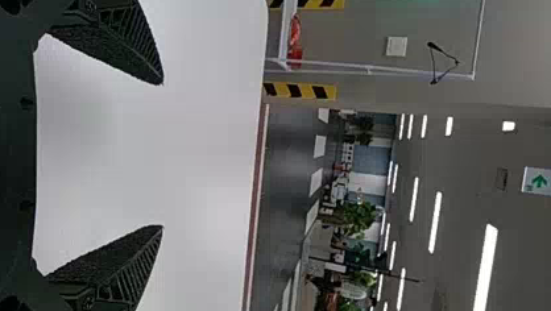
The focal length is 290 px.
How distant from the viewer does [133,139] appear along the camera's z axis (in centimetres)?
29.0

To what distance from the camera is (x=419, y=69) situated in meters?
1.842

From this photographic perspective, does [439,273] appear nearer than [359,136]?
Yes

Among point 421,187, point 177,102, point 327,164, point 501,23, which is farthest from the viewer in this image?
point 327,164

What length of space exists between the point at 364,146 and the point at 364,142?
16.6cm

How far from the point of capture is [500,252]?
3280mm

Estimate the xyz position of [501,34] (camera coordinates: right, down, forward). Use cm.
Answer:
(136.5, -73.0, 170.3)

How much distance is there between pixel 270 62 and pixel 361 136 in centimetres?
1058.7

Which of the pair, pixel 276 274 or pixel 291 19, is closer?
pixel 291 19

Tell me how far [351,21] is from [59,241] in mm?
2107

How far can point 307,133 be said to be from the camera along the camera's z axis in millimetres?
5654

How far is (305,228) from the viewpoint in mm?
6728

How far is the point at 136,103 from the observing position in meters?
0.287

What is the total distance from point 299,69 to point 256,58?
59.95 inches

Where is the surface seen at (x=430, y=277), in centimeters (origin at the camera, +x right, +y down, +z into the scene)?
(322.2, 253.8, 589.8)

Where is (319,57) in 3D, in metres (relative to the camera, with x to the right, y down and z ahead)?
(0.313, -0.698, 2.020)

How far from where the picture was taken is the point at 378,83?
1.909m

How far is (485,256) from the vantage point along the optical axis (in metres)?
3.489

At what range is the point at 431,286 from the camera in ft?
18.857

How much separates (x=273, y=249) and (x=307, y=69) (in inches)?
117.40

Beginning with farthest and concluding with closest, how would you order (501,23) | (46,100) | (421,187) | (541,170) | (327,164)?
(327,164)
(421,187)
(541,170)
(501,23)
(46,100)

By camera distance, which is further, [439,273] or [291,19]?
[439,273]

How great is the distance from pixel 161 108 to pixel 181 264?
0.703 ft
